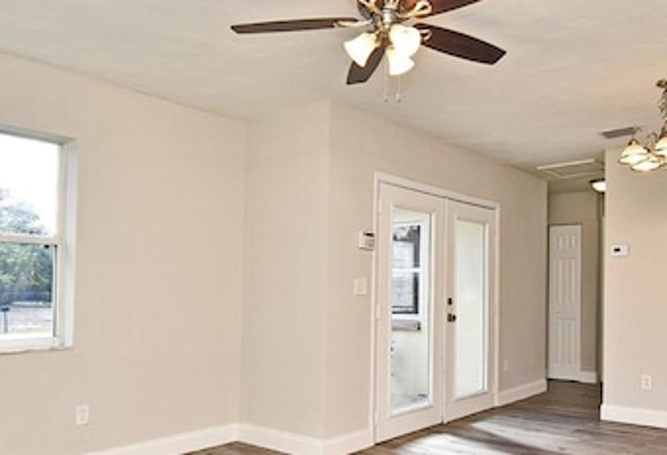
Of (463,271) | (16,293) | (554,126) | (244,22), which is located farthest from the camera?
(463,271)

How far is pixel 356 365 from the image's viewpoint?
14.4 ft

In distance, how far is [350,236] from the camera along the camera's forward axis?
175 inches

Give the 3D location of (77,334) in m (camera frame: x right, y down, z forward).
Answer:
(-1.61, 0.71, 4.04)

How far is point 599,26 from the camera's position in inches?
117

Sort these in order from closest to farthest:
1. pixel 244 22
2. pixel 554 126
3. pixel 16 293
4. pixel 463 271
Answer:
pixel 244 22 < pixel 16 293 < pixel 554 126 < pixel 463 271

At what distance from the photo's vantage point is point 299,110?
4618mm

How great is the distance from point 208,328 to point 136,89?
69.4 inches

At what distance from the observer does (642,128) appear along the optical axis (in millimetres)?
4606

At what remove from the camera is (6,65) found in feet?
12.9

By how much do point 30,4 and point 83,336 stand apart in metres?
1.95

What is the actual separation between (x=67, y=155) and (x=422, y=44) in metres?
2.62

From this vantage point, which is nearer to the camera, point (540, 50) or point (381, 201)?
point (540, 50)

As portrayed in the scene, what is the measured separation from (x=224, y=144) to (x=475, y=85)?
206 centimetres

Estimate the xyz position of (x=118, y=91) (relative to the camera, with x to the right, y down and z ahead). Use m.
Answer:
(-1.39, -0.88, 4.37)

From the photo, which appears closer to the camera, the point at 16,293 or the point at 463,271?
the point at 16,293

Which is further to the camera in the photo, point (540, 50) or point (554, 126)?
point (554, 126)

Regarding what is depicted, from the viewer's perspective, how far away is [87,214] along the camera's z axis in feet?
13.6

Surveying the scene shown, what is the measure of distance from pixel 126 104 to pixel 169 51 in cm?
86

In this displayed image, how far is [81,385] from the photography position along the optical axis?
4022 millimetres

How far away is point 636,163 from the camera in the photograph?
12.6 feet

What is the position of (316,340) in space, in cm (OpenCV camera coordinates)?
(-10, 83, 426)

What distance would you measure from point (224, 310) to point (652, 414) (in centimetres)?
382
